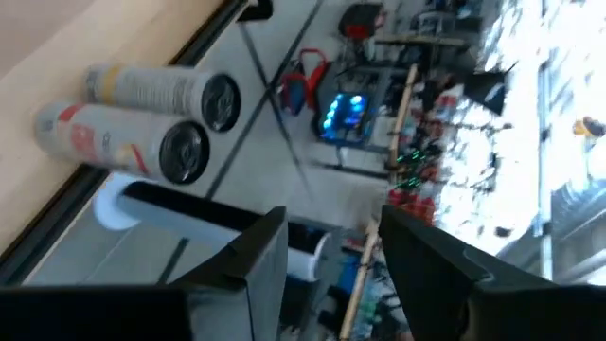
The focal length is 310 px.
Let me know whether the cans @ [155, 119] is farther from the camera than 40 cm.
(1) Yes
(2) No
(2) No
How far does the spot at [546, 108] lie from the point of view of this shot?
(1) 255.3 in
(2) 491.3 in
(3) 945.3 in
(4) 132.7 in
(4) 132.7 in
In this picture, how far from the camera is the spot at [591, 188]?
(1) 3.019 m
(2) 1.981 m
(1) 3.019 m
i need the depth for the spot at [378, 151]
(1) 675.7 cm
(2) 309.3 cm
(2) 309.3 cm
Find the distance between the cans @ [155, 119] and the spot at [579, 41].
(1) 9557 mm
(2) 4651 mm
(2) 4651 mm
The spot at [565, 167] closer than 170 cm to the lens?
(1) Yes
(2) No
(2) No
